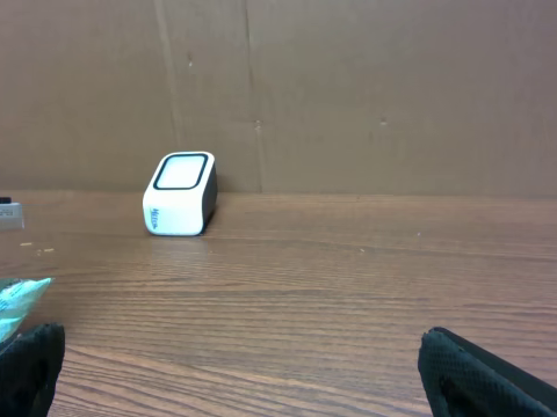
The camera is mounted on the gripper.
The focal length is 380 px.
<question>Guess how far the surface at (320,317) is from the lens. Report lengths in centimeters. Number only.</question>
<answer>37.7</answer>
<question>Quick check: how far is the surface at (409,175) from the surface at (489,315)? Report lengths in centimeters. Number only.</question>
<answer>28.4</answer>
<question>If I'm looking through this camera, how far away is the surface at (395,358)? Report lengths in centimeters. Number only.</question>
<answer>32.9</answer>
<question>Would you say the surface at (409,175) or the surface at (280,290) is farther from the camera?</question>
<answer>surface at (409,175)</answer>
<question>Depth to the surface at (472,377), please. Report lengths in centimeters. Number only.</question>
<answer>7.8</answer>
